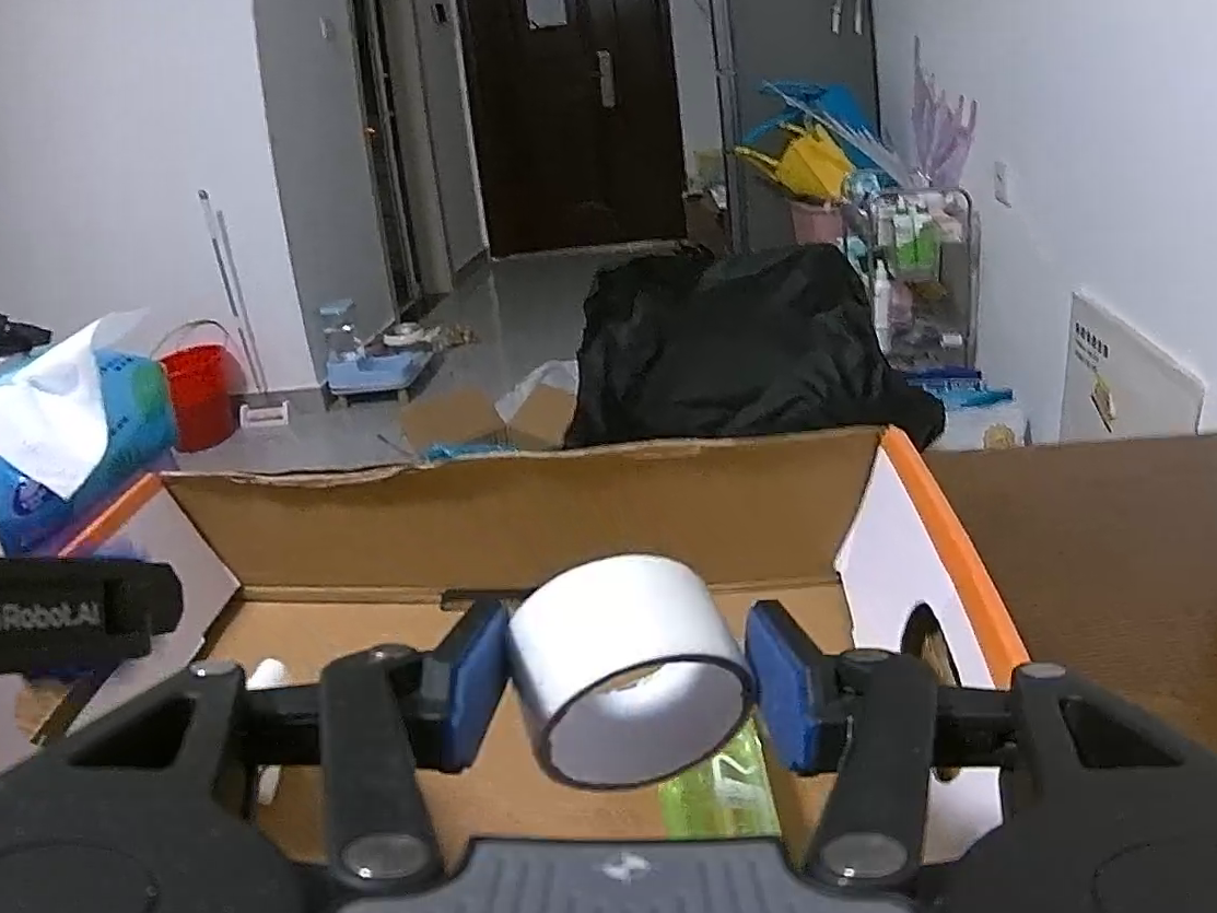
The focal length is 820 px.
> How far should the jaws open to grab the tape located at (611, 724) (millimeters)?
About 35 millimeters.
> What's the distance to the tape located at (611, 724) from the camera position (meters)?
About 0.134 meters.
